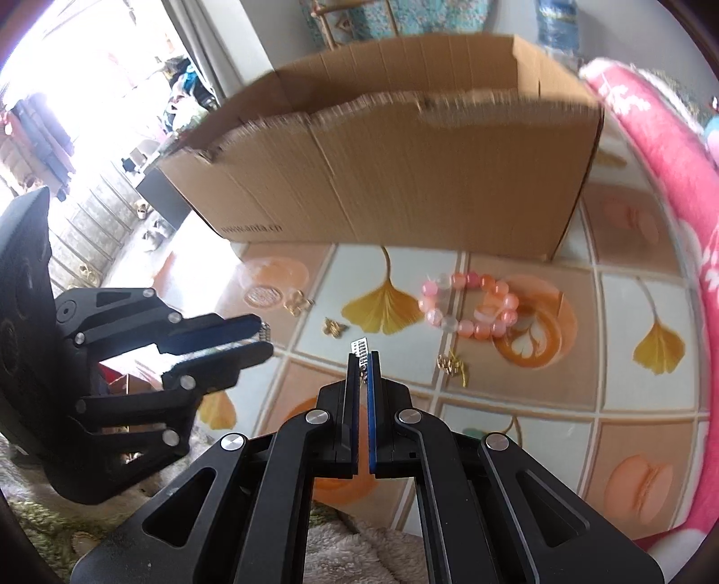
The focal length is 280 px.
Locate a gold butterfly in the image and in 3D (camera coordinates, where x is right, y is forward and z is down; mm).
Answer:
[335, 327], at (-21, 175, 21)

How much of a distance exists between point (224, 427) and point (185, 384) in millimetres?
79

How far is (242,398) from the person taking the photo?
6.51 inches

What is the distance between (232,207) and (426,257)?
15.7 centimetres

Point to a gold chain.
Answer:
(454,365)

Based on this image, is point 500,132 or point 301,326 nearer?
point 500,132

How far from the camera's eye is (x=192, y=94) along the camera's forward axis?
1.120 m

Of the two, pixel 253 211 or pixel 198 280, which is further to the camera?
pixel 198 280

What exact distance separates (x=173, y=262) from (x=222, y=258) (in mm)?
98

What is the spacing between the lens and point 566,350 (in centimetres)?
12.7

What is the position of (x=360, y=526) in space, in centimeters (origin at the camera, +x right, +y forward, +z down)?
(-0.4, 11.0, 12.4)

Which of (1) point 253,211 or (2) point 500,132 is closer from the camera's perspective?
(2) point 500,132

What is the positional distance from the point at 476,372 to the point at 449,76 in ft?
0.982

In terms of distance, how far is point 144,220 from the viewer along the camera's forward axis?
5.237ft

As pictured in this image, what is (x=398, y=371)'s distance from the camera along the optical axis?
0.151m

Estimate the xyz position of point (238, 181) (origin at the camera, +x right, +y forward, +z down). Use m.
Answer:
(-0.090, 0.165, -0.079)

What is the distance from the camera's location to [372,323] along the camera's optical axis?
0.170m

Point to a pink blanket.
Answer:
[664, 179]

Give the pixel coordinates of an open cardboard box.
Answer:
[404, 170]

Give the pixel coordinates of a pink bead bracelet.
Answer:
(470,303)

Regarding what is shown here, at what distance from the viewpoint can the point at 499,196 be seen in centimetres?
12.5

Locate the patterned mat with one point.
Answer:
(629, 395)

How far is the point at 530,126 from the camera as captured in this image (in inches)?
3.32
